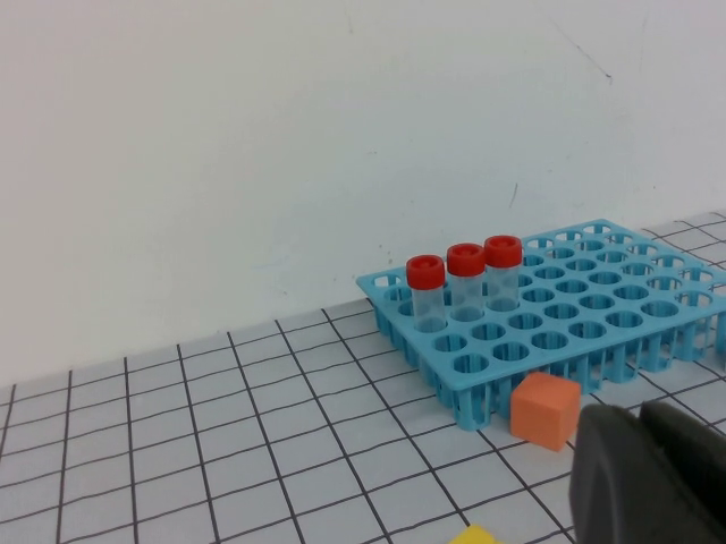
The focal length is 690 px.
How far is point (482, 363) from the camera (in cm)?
49.7
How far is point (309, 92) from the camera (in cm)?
62.1
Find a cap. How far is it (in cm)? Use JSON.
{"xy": [424, 269], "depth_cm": 51.2}
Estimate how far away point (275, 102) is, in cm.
61.4
